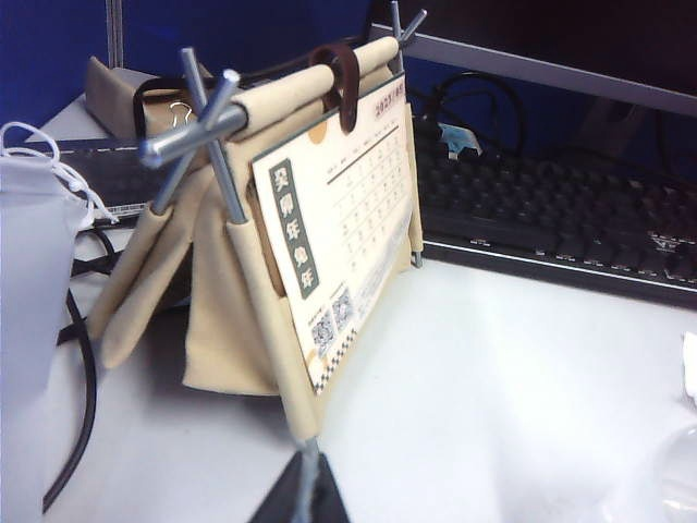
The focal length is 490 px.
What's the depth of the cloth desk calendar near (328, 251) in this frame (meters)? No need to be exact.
Somewhere near 0.24 meters.

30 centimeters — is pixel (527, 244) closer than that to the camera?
No

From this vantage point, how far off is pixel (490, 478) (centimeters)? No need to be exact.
Roughly 25 centimeters from the viewpoint.

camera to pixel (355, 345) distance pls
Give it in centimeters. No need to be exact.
31 centimeters, roughly.

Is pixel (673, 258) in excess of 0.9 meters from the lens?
No

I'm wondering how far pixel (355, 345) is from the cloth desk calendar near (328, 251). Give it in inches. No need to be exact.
Approximately 4 inches.

